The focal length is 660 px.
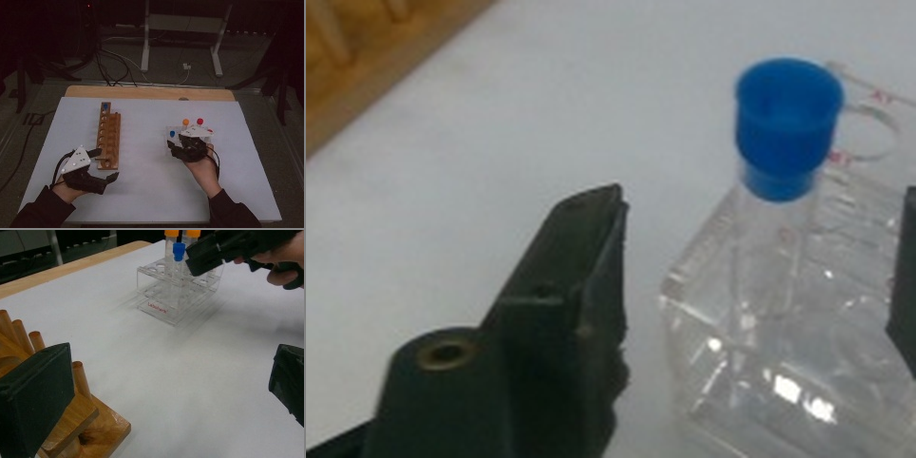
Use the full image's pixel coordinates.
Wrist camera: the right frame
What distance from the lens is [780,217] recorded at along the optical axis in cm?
11.4

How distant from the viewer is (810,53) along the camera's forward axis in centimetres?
26.8

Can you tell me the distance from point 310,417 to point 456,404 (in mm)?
160

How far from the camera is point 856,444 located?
0.577ft

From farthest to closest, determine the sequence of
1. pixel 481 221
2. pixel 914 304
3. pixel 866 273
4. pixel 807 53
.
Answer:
1. pixel 807 53
2. pixel 481 221
3. pixel 866 273
4. pixel 914 304

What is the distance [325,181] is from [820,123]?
20.9 centimetres

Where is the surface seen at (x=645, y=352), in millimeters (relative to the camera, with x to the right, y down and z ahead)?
(11, 37, 201)

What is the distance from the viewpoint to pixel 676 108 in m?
0.258

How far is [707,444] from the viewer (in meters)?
0.183

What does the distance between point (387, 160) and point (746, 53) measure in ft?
0.487

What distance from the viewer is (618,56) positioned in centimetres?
27.9

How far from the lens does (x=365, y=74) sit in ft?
0.869

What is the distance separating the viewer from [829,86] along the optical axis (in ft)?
0.315

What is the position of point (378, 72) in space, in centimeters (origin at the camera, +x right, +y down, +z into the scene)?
(-9.0, -6.2, 26.9)

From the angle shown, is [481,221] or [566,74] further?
[566,74]

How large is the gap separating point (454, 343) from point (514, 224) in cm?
16.2

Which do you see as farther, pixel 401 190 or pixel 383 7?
pixel 383 7

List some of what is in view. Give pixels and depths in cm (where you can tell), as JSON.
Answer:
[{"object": "blue-capped tube", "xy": [777, 162], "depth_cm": 9.9}, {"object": "clear rack", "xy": [843, 374]}]
